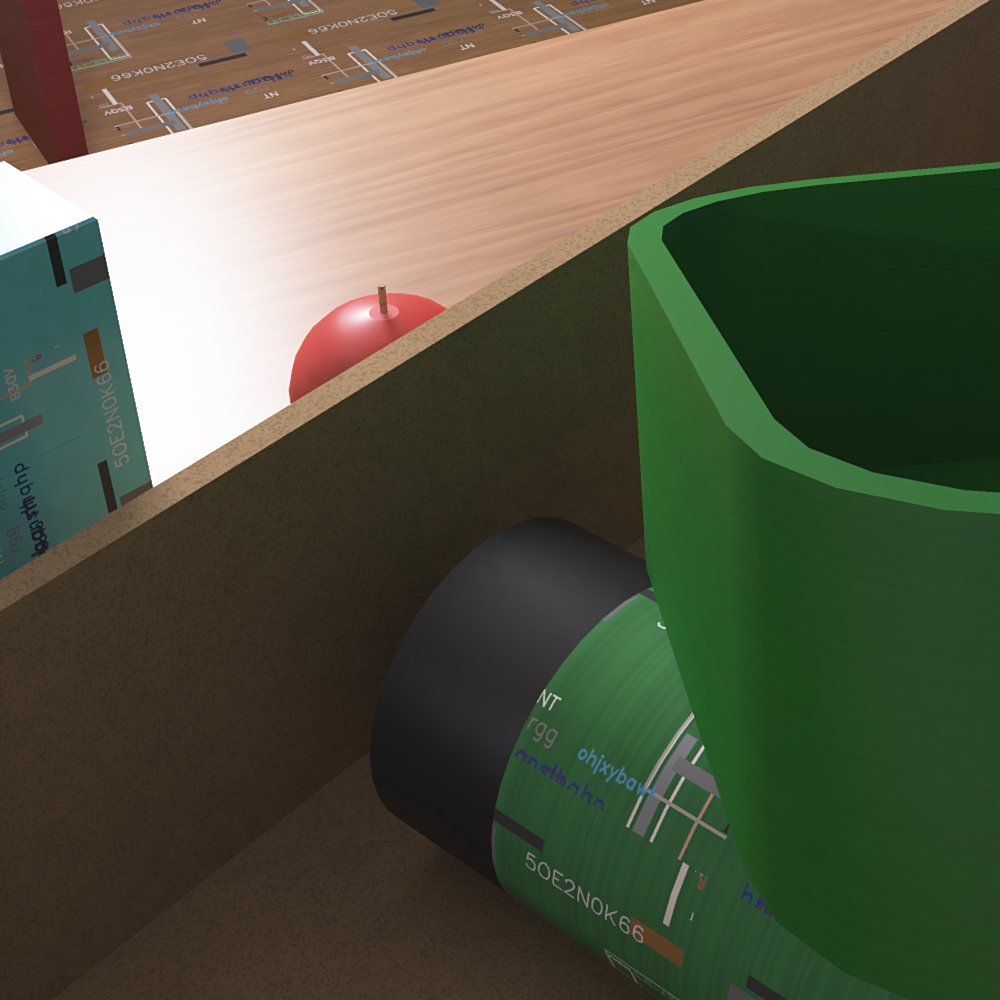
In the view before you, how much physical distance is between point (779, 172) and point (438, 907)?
0.24 meters

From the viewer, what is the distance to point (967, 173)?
442 mm

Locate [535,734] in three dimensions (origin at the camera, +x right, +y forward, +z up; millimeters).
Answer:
(8, 393, -52)

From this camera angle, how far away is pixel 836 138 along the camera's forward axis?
1.826ft

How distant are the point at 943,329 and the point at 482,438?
0.12 metres

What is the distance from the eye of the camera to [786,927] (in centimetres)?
28.4

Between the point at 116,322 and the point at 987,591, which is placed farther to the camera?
the point at 116,322

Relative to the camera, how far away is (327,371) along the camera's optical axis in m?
0.56

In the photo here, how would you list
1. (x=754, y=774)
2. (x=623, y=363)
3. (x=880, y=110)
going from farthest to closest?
(x=880, y=110) > (x=623, y=363) > (x=754, y=774)

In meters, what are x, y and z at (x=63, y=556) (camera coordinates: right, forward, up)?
(-0.095, 0.383, -0.012)

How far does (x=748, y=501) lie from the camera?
10.53 inches

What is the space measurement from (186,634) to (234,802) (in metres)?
0.06

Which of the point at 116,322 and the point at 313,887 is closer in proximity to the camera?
the point at 116,322

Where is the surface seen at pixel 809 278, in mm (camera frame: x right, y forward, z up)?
(79, 449, 56)

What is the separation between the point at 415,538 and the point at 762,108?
16.30 inches

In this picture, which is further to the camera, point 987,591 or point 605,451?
point 605,451

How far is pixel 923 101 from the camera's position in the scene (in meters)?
0.59

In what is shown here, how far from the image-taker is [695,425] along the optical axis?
1.015ft

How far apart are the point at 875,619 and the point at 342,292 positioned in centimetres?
47.5

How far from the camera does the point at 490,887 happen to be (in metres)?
0.45

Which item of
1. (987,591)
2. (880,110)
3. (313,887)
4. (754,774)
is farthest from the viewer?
(880,110)

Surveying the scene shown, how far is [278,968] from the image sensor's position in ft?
1.43

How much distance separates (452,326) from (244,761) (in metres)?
0.12
